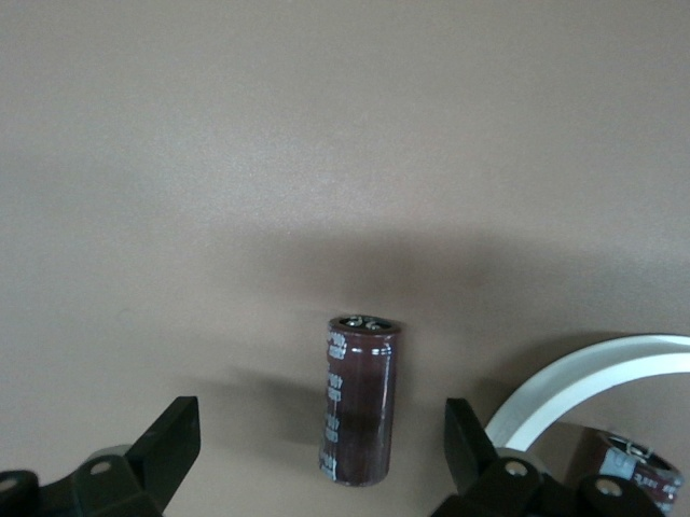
[request] What horizontal direction in the frame should the white curved bracket be shifted so that it lines up with the gripper?
[reply] left
[request] Hey, the place where the white curved bracket @ x=599, y=366 is: how would the dark brown cylindrical electrolytic capacitor @ x=362, y=341 have to move to get there, in the camera's left/right, up/down and forward/back?
[reply] 9.2 cm right, 1.0 cm down, 0.0 cm forward
